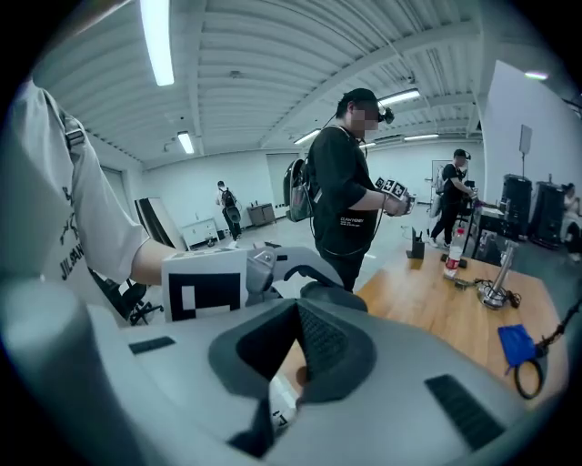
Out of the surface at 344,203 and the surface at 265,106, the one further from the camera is the surface at 265,106.
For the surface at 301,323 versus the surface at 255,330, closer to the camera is the surface at 255,330.
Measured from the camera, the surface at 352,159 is 0.519 m away.
